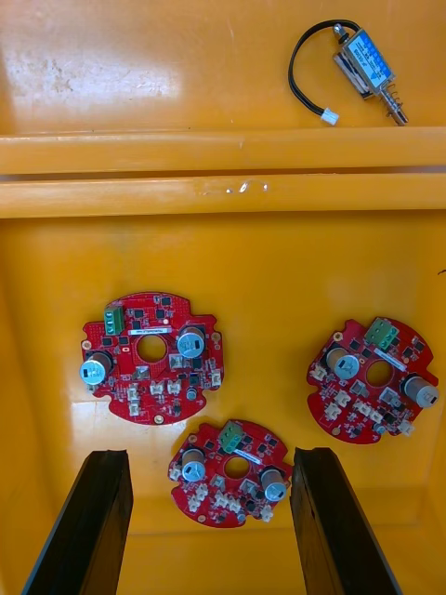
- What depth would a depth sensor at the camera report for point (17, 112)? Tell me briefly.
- The camera is separated from point (17, 112) by 19.8 cm.
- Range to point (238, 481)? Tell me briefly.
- The scene depth at point (238, 481) is 27.5 cm.
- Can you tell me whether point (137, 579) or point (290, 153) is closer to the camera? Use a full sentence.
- Of point (137, 579) and point (290, 153), the one in front from the camera's view is point (290, 153).
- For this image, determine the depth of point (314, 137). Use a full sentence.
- Relative to the camera, point (314, 137) sits at a depth of 14.4 cm.
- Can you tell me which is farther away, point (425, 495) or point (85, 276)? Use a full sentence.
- As for point (425, 495) and point (85, 276), the farther away is point (425, 495).
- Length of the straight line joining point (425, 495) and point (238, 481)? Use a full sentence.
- The segment joining point (425, 495) and point (238, 481) has a length of 15.6 cm.
